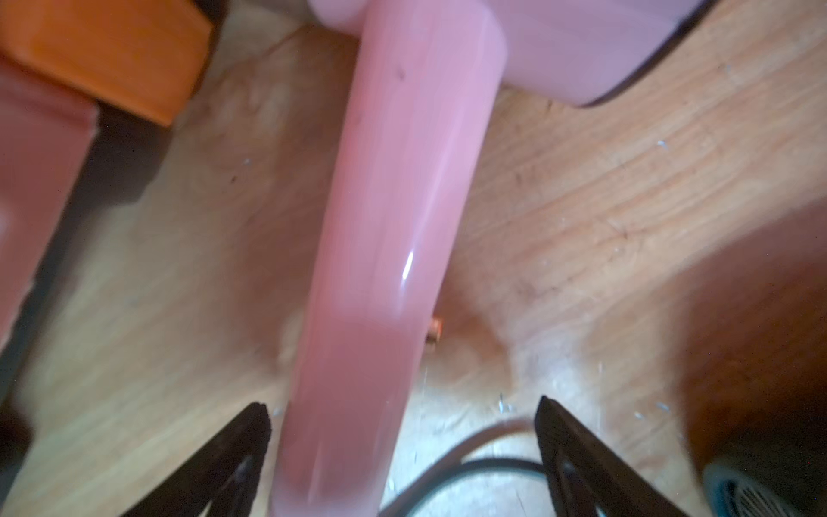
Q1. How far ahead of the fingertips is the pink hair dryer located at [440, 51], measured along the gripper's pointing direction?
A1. In the pointing direction, the distance still to close between the jaws and the pink hair dryer located at [440, 51] is 0.9 in.

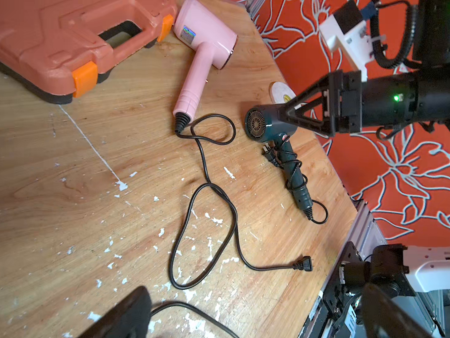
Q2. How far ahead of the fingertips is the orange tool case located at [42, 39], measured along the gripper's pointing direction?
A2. In the pointing direction, the distance still to close between the jaws and the orange tool case located at [42, 39] is 9.5 in.

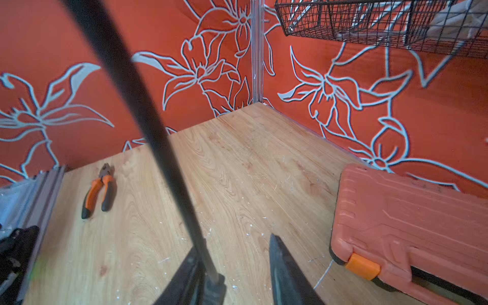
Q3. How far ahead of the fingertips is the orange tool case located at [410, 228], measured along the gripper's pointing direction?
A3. In the pointing direction, the distance still to close between the jaws and the orange tool case located at [410, 228] is 4.0 in.

